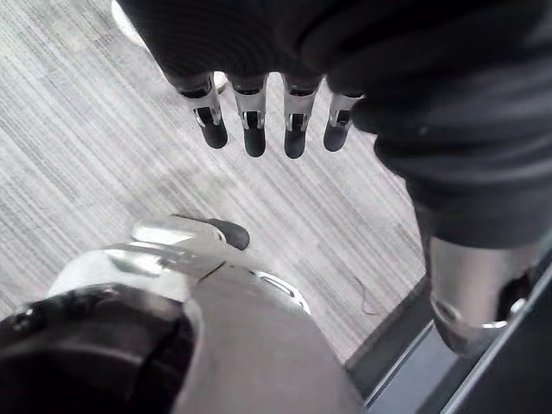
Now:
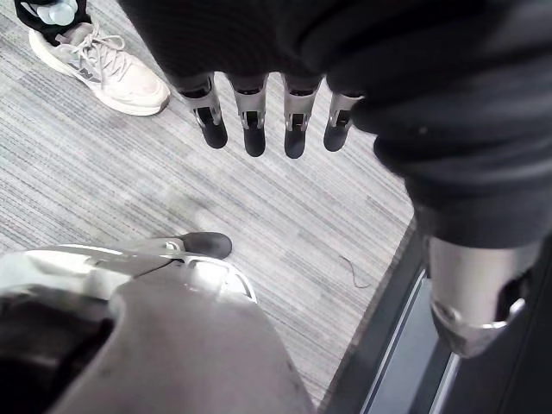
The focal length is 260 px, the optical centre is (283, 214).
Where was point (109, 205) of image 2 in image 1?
[148, 177]
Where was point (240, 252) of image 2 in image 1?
[256, 248]
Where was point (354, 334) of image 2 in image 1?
[349, 357]
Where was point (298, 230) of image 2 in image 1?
[318, 241]
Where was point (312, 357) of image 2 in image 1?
hidden
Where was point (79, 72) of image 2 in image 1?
hidden
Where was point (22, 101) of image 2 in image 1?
[92, 63]
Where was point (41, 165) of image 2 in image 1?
[97, 126]
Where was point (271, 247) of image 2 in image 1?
[287, 252]
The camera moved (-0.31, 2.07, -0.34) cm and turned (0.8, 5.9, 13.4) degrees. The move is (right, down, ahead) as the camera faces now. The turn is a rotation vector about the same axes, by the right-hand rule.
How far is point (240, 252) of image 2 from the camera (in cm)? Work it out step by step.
In image 1: (256, 248)
Lens distortion: small
With the camera's turn undone = (256, 248) rotated by (-0.8, -5.9, -13.4) degrees = (238, 261)
Parallax in y = 261 - 252 = 9 px, too small to triangulate
Depth ≈ 59.8 cm
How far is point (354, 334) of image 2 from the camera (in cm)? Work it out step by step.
In image 1: (349, 357)
Lens distortion: small
With the camera's turn undone = (349, 357) rotated by (-0.8, -5.9, -13.4) degrees = (353, 342)
Parallax in y = 342 - 334 = 8 px, too small to triangulate
Depth ≈ 64.6 cm
